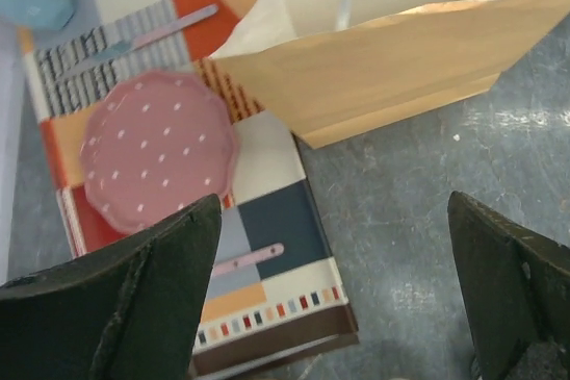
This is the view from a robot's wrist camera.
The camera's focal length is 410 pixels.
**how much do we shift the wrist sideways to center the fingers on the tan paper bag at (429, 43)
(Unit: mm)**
right: 56mm

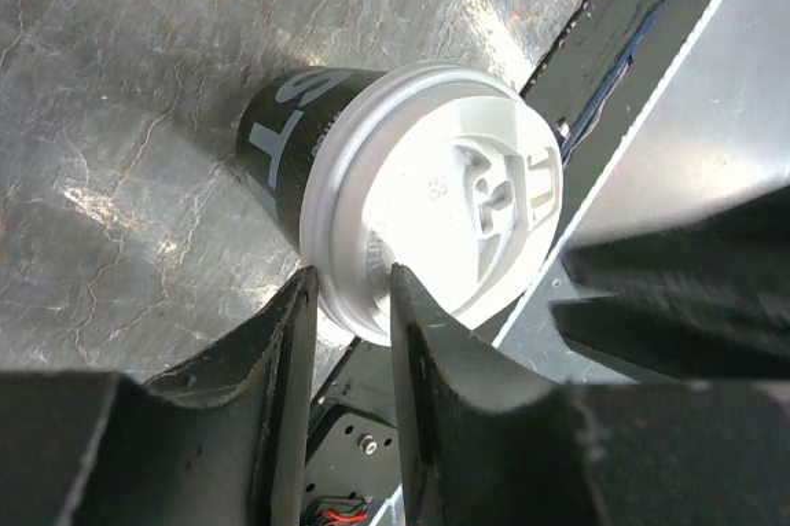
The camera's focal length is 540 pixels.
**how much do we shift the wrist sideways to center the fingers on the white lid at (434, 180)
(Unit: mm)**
right: 23mm

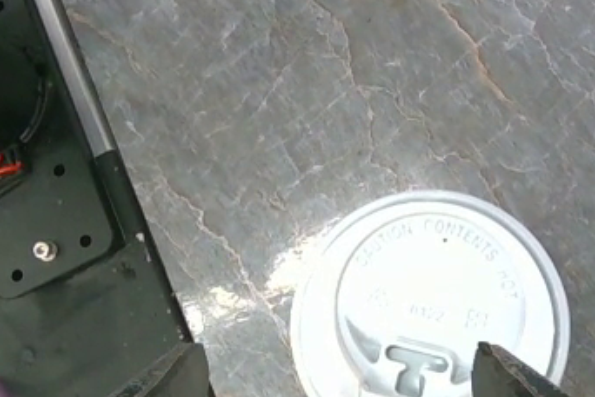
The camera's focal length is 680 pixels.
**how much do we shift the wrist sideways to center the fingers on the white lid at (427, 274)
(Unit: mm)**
right: 26mm

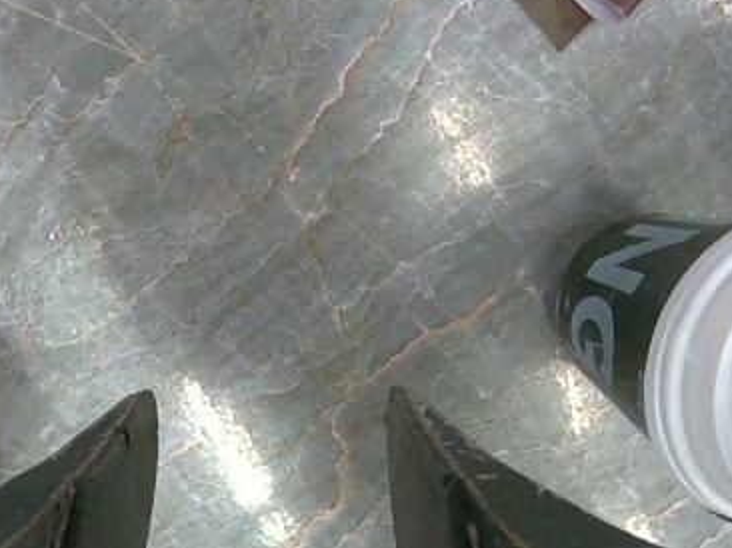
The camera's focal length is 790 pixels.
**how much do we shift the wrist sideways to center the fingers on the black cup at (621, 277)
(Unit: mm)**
right: 107mm

